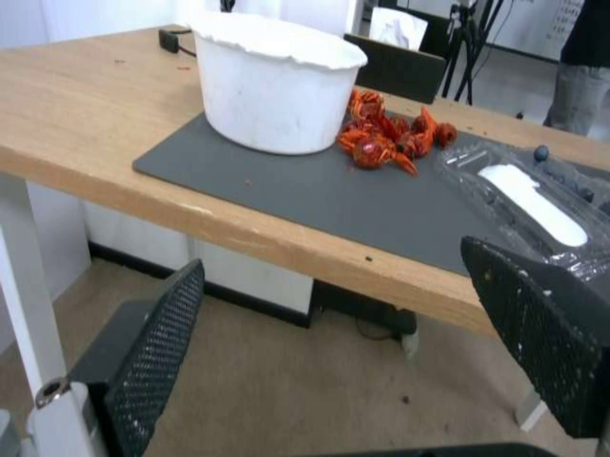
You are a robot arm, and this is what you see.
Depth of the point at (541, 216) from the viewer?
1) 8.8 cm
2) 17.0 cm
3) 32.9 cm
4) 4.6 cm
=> 3
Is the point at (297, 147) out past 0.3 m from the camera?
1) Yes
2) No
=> 1
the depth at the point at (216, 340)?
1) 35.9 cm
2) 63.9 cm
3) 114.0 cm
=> 3
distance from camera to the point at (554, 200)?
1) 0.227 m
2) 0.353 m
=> 2
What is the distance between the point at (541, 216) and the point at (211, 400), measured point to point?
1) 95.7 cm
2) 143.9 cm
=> 1
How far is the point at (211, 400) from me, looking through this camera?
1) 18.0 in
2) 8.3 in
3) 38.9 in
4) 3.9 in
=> 3
